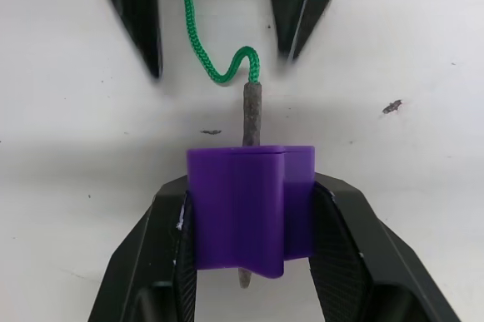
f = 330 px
<question>is the purple block thinner than 6 centimetres across
Format: JSON</question>
<answer>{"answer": true}</answer>
<question>What's the camera depth reading for the purple block, in centimeters? Format: JSON</question>
<answer>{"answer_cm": 7.5}</answer>
